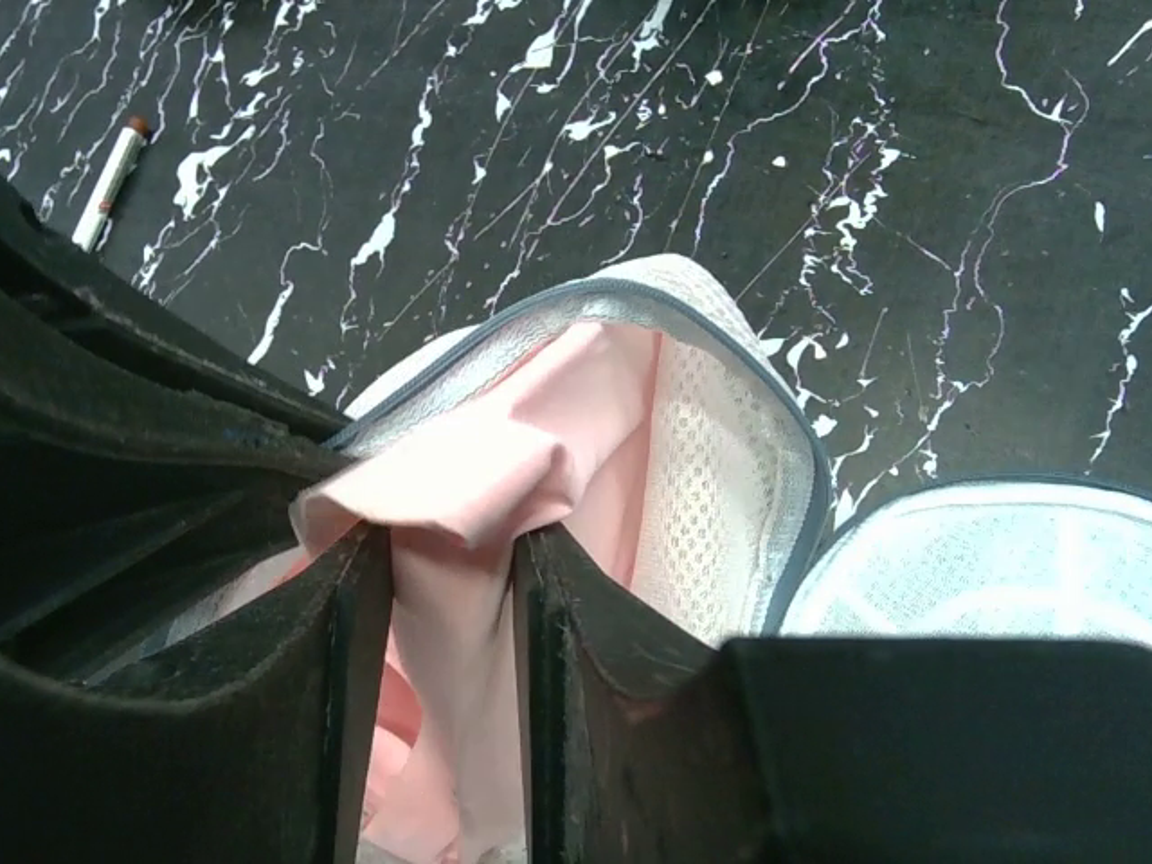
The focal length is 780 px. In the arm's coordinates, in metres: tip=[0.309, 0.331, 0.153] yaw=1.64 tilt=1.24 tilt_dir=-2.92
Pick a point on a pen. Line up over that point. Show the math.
Pen: pixel (112, 180)
Going straight down, the gripper lands at: (451, 529)
Offset right in the image ≈ -0.251 m
Offset up in the image ≈ 0.233 m
Image right, in the arm's axes = (cos(yaw), sin(yaw)) = (cos(1.64), sin(1.64)) = (-0.069, 0.998)
Image up, in the arm's axes = (-sin(yaw), cos(yaw)) = (-0.998, -0.069)
Move = offset right · image right + offset up · image up = -0.251 · (-0.069, 0.998) + 0.233 · (-0.998, -0.069) = (-0.215, -0.267) m
Goal = tip + move = (0.309, 0.331) + (-0.215, -0.267) = (0.094, 0.064) m
Length of the move = √((-0.215)² + (-0.267)²) = 0.343 m
Lined up already (within 0.02 m)? 0.343 ≥ 0.02, so no
